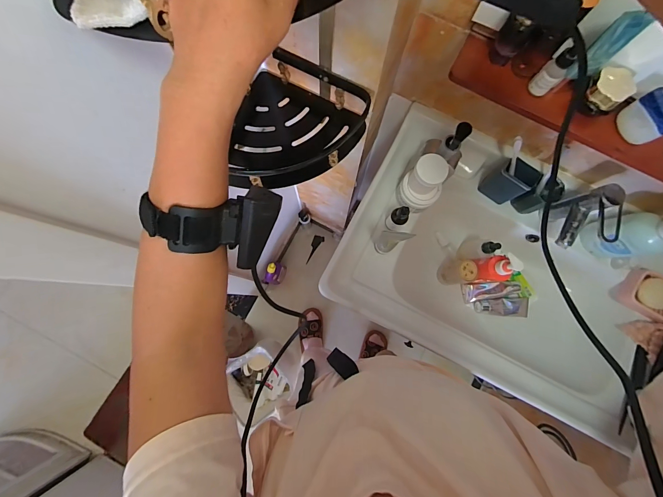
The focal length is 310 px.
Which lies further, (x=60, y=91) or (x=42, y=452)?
(x=42, y=452)

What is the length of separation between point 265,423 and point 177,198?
0.220 metres

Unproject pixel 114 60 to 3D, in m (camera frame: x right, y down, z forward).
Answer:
(-0.210, -0.182, 0.305)

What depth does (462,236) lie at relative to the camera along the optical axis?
835 mm

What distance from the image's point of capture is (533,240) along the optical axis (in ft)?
2.506

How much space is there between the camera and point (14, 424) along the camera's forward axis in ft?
4.412

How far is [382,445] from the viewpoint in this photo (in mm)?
255

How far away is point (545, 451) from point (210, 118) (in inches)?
13.56

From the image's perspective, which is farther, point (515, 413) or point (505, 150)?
point (505, 150)

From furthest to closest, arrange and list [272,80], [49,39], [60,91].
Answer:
[272,80] > [60,91] > [49,39]

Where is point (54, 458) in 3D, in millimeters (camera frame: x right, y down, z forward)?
(-966, 732, 1096)

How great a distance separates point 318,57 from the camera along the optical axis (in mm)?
471

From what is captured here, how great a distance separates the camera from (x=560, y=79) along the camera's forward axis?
17.36 inches

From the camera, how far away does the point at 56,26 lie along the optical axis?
252 mm

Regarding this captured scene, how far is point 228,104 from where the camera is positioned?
0.212m

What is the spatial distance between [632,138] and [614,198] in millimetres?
170

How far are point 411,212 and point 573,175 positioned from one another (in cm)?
35.0

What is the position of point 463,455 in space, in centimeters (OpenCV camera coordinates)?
(9.4, 14.7, 22.4)

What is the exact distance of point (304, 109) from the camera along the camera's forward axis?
0.560 meters

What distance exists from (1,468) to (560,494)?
4.879ft

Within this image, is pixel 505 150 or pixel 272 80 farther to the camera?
pixel 505 150

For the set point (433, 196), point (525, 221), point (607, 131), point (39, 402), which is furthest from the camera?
point (39, 402)

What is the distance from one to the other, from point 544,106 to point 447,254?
1.372 feet
